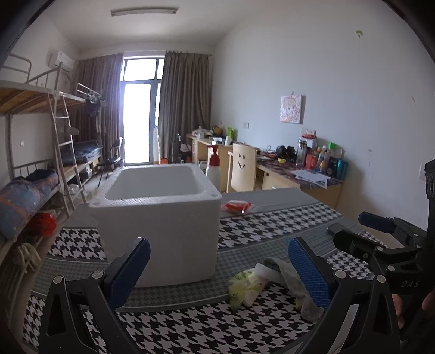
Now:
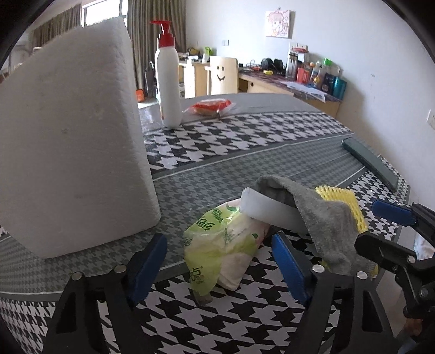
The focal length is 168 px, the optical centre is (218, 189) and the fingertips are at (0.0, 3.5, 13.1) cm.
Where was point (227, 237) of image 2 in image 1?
[248, 282]
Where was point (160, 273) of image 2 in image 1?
[214, 299]
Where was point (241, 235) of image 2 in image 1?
[254, 283]
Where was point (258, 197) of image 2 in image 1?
[263, 267]
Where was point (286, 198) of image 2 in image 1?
[277, 268]
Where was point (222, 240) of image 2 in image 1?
[246, 283]
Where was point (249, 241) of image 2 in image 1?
[258, 286]
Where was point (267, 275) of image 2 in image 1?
[265, 303]
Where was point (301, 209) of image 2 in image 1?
[282, 272]
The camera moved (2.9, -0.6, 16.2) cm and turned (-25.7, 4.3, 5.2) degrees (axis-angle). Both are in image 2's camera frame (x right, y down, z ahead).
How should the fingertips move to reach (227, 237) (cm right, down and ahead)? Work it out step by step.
Match in image 1: (248, 282)
Lens distortion: too large to triangulate
Estimated depth ≈ 11.4 cm
Right of the camera = (x − centre x) × depth ÷ focal length = (227 − 218) × 11.4 ÷ 168 = 0.6 cm
Down from the camera = (y − centre y) × depth ÷ focal length = (237 − 189) × 11.4 ÷ 168 = 3.3 cm
From the fingertips = (right, down, depth) − fingertips = (0.6, 3.3, 11.4) − (0.0, 3.5, 13.1) = (0.6, -0.2, -1.7) cm
Would closing now pinch that exact spot? yes
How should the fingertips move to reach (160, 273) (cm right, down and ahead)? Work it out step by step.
Match in image 1: (214, 299)
Lens distortion: too large to triangulate
Estimated depth ≈ 11.5 cm
Right of the camera ≈ -4.6 cm
Down from the camera ≈ 6.6 cm
From the fingertips = (right, down, depth) − fingertips = (-4.6, 6.6, 11.5) − (0.0, 3.5, 13.1) = (-4.6, 3.1, -1.6) cm
Would closing now pinch that exact spot? no
